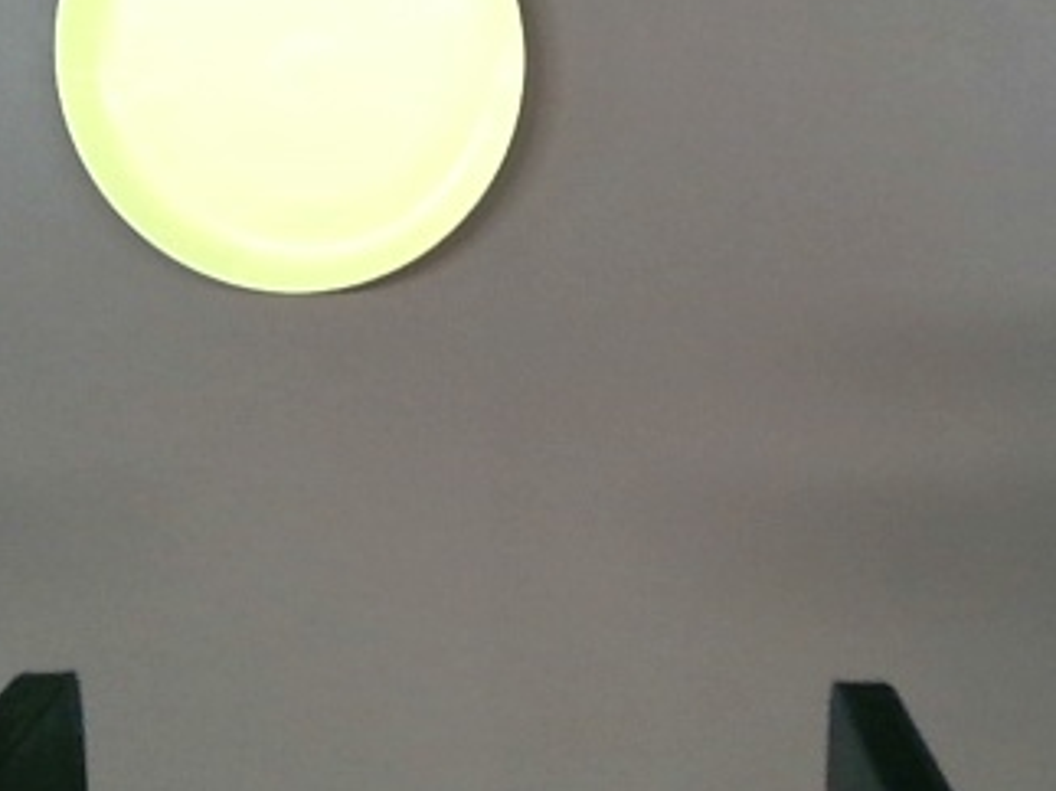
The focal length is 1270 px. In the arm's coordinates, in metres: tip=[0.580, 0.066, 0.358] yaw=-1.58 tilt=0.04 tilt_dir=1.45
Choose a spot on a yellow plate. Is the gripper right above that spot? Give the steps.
Yellow plate: at (289, 44)
Going straight down, the gripper lands at: (554, 302)
Offset right in the picture ≈ -0.104 m
Offset up in the picture ≈ 0.106 m
Picture right, in the arm's axes = (cos(yaw), sin(yaw)) = (cos(-1.58), sin(-1.58)) = (-0.009, -1.000)
Picture up, in the arm's axes = (-sin(yaw), cos(yaw)) = (1.000, -0.009)
Move = offset right * picture right + offset up * picture up = -0.104 * (-0.009, -1.000) + 0.106 * (1.000, -0.009) = (0.107, 0.103) m
Target = tip + move = (0.580, 0.066) + (0.107, 0.103) = (0.687, 0.169) m
Distance to move = sqrt(0.107^2 + 0.103^2) = 0.149 m
Lined up (within 0.02 m)? 0.149 >= 0.02, so no
